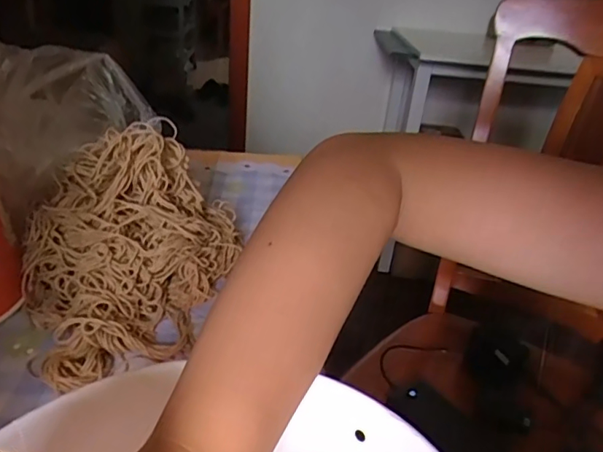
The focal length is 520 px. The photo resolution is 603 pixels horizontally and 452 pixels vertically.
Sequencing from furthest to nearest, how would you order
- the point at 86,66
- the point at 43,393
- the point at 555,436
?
the point at 555,436 → the point at 86,66 → the point at 43,393

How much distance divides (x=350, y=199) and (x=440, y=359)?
0.693 m

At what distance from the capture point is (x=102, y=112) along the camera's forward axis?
22.70 inches

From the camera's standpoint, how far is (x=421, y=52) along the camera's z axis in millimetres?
1518

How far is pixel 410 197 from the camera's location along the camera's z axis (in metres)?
0.226

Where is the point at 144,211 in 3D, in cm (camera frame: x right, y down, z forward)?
(-13.2, -1.3, 43.5)

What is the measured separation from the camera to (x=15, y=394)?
13.70 inches

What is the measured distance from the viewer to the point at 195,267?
0.444 meters

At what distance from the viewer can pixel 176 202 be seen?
1.582ft

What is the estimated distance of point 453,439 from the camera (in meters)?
0.707

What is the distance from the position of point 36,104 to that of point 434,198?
1.579 ft

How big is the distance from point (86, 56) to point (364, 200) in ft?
1.658

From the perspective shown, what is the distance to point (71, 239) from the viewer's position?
43.1 centimetres

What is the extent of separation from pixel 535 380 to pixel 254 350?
73.7cm

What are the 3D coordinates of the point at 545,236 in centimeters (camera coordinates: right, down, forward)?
(9.5, 0.4, 20.2)

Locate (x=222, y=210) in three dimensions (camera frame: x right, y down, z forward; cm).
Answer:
(-8.0, -1.6, 52.5)

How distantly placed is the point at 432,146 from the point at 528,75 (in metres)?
1.570

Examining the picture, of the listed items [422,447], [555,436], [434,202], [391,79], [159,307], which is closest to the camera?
[422,447]

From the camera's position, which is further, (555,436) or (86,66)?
(555,436)

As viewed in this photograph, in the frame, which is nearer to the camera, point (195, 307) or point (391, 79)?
point (195, 307)

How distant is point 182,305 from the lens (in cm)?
43.7

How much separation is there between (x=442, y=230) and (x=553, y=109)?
2193 mm

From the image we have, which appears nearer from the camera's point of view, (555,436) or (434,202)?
(434,202)
